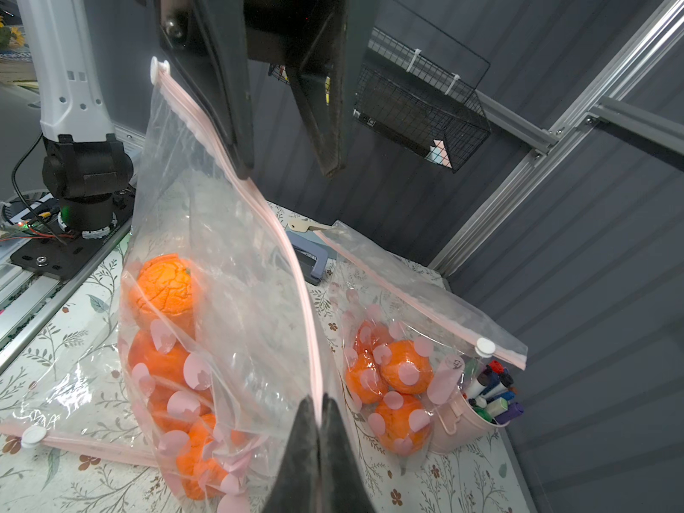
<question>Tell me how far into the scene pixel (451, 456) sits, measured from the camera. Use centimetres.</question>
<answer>Roughly 46.1 centimetres</answer>
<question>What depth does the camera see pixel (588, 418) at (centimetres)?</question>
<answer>Roughly 48.3 centimetres</answer>
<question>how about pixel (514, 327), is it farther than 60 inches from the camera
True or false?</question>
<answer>False</answer>
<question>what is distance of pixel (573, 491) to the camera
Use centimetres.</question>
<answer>Roughly 47.2 centimetres</answer>
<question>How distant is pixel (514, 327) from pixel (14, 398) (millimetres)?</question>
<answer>Roughly 780 millimetres</answer>
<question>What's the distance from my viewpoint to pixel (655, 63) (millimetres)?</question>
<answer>Roughly 546 millimetres</answer>
